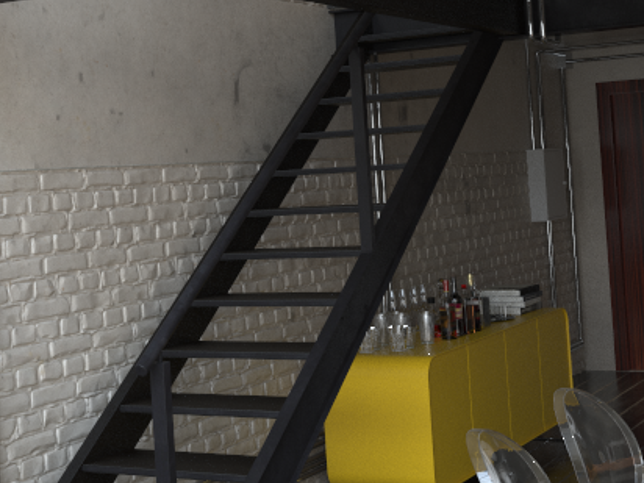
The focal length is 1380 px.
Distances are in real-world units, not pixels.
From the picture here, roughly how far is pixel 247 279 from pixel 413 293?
4.64 feet

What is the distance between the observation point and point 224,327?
616cm

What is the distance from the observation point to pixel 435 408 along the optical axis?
21.6 ft

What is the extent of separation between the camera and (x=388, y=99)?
640 cm

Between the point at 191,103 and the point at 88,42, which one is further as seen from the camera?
the point at 191,103

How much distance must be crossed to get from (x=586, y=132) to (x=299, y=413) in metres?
6.60

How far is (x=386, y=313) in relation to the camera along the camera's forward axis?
25.1 ft

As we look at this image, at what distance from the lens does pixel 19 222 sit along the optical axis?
491 centimetres

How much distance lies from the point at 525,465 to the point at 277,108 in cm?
314

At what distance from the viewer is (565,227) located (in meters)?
10.7

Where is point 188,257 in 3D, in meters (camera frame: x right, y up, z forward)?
(-0.57, -0.07, 5.92)

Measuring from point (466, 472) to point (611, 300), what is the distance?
4.32 m

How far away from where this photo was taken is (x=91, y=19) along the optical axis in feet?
17.4

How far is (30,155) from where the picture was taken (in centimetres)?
495

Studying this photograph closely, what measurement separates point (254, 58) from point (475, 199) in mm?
2966

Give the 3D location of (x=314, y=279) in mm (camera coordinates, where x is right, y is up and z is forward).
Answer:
(-38, -183, 6954)

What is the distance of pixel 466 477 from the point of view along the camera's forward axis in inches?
272

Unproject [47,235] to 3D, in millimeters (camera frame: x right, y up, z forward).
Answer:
(-1009, 22, 5052)

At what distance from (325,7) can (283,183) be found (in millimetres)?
1374
